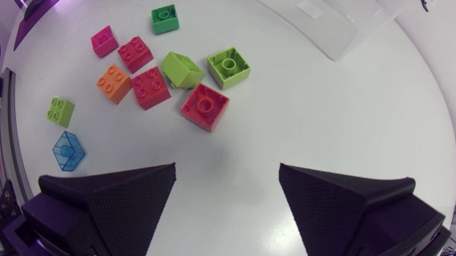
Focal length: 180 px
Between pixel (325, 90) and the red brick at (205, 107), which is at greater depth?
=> pixel (325, 90)
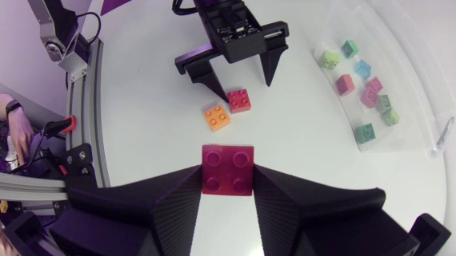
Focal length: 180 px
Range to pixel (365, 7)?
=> 21.9 centimetres
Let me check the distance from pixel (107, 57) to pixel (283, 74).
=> 39.6 centimetres
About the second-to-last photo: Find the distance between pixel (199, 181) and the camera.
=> 16.2 centimetres
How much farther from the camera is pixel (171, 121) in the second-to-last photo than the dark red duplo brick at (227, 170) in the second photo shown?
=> 7.3 centimetres
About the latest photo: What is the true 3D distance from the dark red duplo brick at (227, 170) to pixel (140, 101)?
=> 27.5 centimetres
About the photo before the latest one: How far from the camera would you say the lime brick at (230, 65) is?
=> 17.7 centimetres
